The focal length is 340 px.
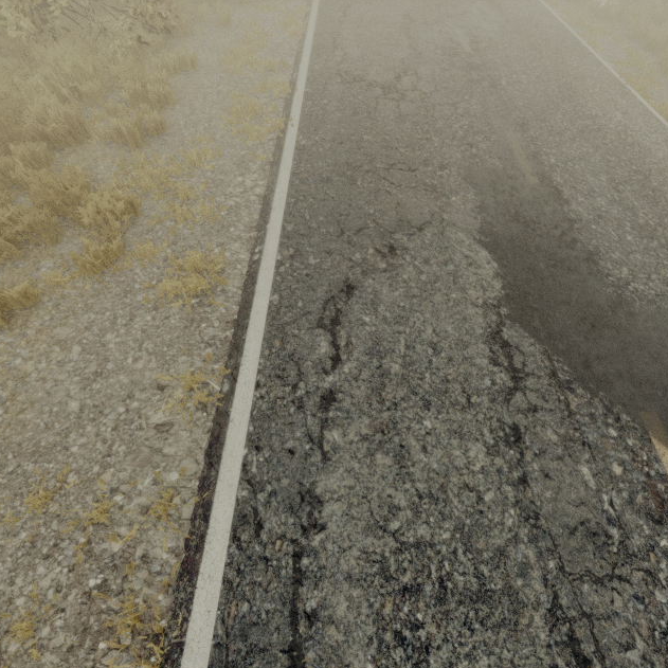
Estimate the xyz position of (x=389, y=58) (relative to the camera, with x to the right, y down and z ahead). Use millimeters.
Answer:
(1171, -5863, 7244)

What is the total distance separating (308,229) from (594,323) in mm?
3358

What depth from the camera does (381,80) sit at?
6.63 meters

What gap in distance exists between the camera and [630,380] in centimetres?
324

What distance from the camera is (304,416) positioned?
290 centimetres

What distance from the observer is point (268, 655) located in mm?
2070

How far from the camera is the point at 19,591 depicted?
2.29 m

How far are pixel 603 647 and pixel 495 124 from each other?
6854 millimetres

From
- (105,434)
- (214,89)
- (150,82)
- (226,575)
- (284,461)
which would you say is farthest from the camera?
(214,89)

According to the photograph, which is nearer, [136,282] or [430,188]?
[136,282]

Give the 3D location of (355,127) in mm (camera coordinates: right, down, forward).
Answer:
(349, -3407, 5606)

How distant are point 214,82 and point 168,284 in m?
5.30

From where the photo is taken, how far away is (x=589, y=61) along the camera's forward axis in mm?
8267

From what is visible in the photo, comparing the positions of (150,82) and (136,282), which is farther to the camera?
(150,82)

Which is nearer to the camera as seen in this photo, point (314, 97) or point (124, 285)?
point (124, 285)

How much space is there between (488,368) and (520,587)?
1675 millimetres

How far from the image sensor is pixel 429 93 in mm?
6403

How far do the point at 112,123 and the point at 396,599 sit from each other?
22.2 ft

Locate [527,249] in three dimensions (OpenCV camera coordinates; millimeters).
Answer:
(2383, -1042, 4177)

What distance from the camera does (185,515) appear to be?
8.41 ft

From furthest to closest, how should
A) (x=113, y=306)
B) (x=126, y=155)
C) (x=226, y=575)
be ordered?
(x=126, y=155) > (x=113, y=306) > (x=226, y=575)

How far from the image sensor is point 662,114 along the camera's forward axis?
7.13 meters

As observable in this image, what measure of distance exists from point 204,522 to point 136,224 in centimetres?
366
